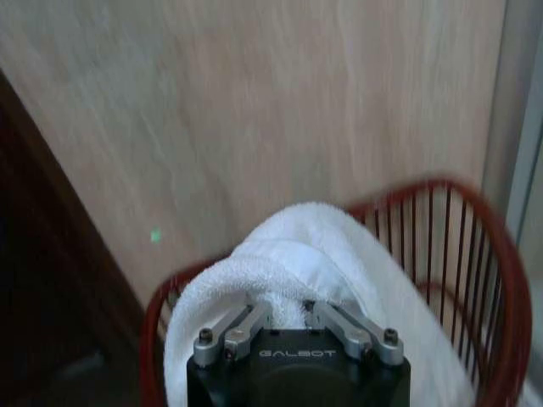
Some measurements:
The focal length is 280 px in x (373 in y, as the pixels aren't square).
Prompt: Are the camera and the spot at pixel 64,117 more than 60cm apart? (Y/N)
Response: N

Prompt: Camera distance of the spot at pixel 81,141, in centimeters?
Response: 26.0cm

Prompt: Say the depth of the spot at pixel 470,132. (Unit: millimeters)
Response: 314mm

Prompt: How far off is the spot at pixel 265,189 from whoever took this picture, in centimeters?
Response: 30.6cm

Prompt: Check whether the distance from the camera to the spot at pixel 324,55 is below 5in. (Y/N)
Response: N

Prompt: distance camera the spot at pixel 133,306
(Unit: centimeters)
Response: 36.8cm

